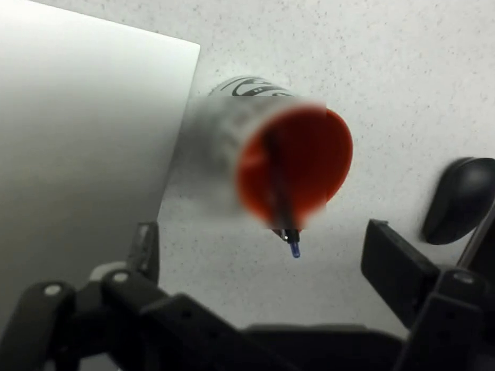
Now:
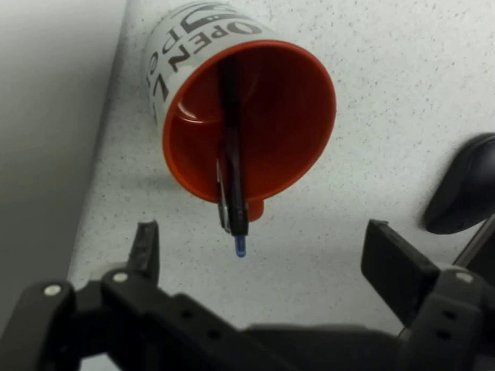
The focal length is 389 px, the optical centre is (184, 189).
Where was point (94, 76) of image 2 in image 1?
[166, 134]
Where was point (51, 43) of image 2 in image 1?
[138, 113]
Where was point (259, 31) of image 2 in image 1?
[296, 98]
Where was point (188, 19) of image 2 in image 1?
[237, 91]
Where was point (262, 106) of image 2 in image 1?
[290, 148]
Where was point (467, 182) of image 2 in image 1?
[453, 198]
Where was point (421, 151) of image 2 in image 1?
[413, 176]
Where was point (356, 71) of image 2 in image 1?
[356, 117]
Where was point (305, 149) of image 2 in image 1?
[330, 177]
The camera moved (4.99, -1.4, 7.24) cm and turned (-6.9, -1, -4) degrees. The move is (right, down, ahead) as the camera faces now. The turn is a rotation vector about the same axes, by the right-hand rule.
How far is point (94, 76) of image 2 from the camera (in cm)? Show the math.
Match in image 1: (166, 134)
Lens distortion: small
Corrected for the turn = (166, 134) rotated by (6.9, 1, 4) degrees = (178, 84)
Parallax in x = 178 - 94 = 84 px
Pixels from centre = 178 - 184 = -6 px
Depth = (focal length * move right - pixels from centre * move ahead) / parallax = (389 * 4.99 - (-6) * 7.24) / 84 = (1941.11 - (-43.44)) / 84 = 1984.55 / 84 = 23.6 cm
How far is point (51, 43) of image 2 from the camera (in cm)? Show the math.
Match in image 1: (138, 113)
Lens distortion: small
Corrected for the turn = (138, 113) rotated by (6.9, 1, 4) degrees = (151, 60)
Parallax in x = 151 - 51 = 100 px
Pixels from centre = 151 - 184 = -33 px
Depth = (focal length * move right - pixels from centre * move ahead) / parallax = (389 * 4.99 - (-33) * 7.24) / 100 = (1941.11 - (-238.92)) / 100 = 2180.03 / 100 = 21.8 cm
